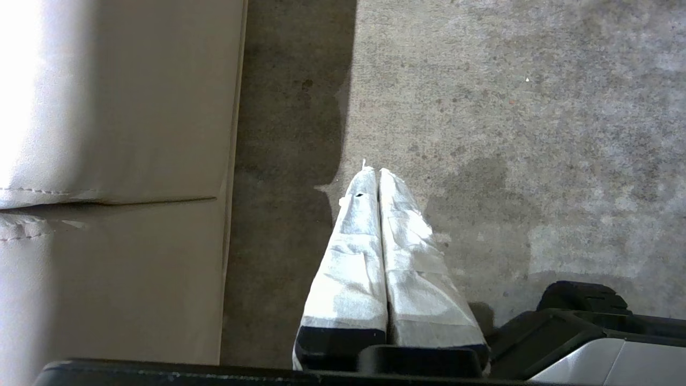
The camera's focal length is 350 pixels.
**Distance from camera to pixel x=367, y=125: does it exceed 0.24 metres? Answer yes or no.**
Yes

**how much further back is the sofa @ x=118, y=160 compared to pixel x=20, y=166
Tell me briefly.**
0.043 metres, approximately.

**Which object, pixel x=169, y=35 or pixel x=557, y=162, has more distance to the camera? Tell me briefly.**
Pixel x=557, y=162 is the more distant one.

